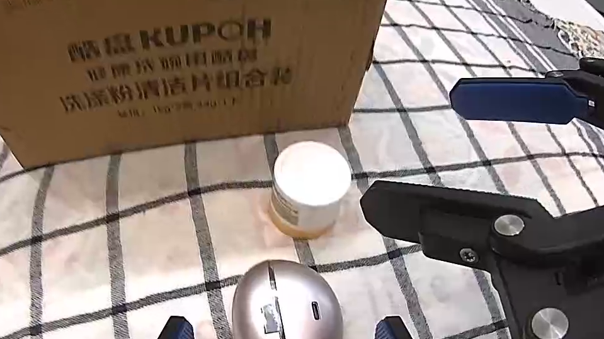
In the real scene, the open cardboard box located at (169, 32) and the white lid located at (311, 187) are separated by 10.4 cm, point to point.
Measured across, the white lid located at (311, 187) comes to 3.9 cm.
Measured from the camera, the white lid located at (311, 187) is 18.9 cm away.
